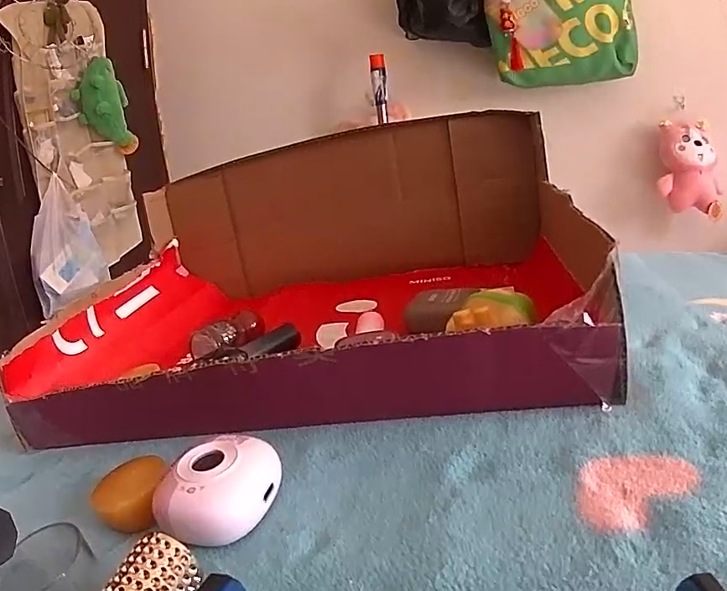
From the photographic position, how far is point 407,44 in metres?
1.207

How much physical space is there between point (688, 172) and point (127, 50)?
1517 mm

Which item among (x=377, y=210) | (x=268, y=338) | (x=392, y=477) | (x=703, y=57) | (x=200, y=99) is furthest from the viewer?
(x=200, y=99)

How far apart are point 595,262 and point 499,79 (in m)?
1.106

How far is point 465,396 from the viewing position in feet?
0.691

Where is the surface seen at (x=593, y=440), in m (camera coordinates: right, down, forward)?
(0.088, 0.053, 0.177)

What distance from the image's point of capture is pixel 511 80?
3.447ft

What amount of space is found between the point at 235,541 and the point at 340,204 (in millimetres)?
344

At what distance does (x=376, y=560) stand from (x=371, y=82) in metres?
1.289

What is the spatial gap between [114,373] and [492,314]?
10.55 inches

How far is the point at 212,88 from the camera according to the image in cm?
138.4

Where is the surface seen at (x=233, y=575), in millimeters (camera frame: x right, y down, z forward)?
(-46, 87, 146)

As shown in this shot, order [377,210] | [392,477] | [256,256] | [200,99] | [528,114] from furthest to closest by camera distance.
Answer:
[200,99] → [256,256] → [377,210] → [528,114] → [392,477]

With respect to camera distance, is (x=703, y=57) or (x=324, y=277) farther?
(x=703, y=57)

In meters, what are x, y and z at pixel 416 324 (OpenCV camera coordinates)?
(0.031, 0.017, 0.306)

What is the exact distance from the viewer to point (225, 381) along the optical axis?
0.732 ft

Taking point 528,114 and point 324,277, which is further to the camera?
point 324,277

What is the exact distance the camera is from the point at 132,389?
235 mm

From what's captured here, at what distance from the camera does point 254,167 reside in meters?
0.465

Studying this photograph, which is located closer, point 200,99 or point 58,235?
point 58,235

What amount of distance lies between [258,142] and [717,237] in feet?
4.081

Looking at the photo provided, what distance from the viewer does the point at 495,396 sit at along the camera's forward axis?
0.209 metres

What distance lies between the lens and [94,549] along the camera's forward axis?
17.3 centimetres
